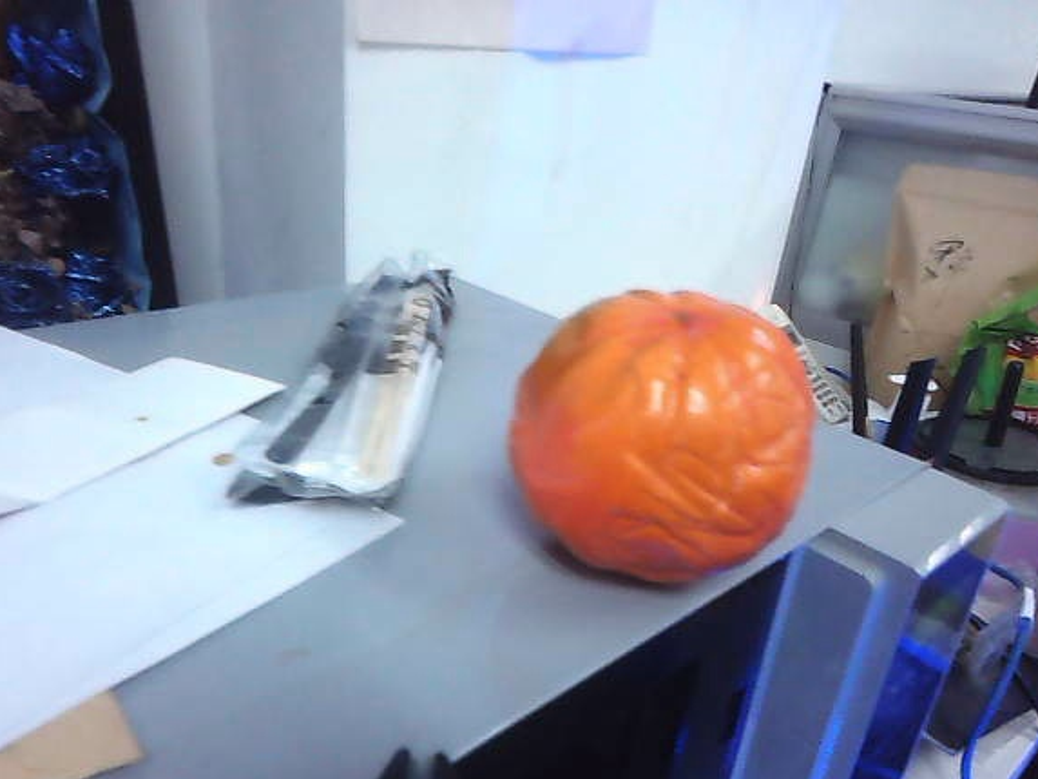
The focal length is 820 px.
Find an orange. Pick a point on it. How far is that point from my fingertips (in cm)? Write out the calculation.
Where the fingertips would meet: at (420, 766), depth ≈ 9.5 cm
Orange: at (662, 437), depth ≈ 18.1 cm
Ahead = object depth − fingertip depth = 18.1 − 9.5 = 8.6 cm
Right of the fingertips ≈ 4.5 cm
Down from the fingertips ≈ -3.8 cm
Total distance = √(ahead² + right² + down²) = √(8.6² + 4.5² + (-3.8)²) = 10.4 cm
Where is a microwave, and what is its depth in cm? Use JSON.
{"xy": [504, 616], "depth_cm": 19.9}
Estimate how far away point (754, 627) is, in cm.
25.6
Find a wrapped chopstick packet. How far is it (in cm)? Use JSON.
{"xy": [357, 370], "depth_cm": 30.6}
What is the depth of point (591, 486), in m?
0.189
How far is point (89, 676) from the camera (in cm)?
16.7
